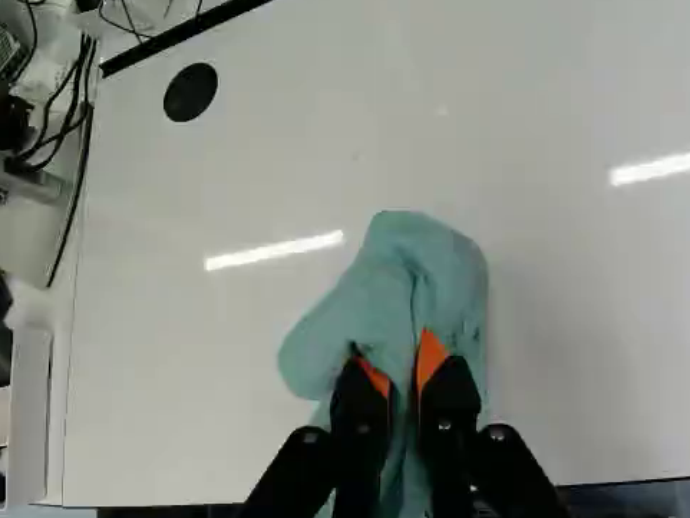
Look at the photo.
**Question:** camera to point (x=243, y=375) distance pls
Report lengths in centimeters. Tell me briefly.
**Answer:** It's 36.5 centimetres away.

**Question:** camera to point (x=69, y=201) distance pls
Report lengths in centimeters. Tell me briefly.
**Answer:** It's 64.7 centimetres away.

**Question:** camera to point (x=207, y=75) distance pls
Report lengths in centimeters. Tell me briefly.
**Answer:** It's 51.3 centimetres away.

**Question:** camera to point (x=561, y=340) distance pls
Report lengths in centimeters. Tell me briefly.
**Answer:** It's 24.9 centimetres away.

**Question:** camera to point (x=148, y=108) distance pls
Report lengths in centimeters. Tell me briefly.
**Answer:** It's 54.8 centimetres away.

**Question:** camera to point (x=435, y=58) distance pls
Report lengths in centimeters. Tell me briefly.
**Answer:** It's 37.1 centimetres away.

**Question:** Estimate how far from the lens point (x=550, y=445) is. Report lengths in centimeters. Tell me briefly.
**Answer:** Close to 23.2 centimetres.

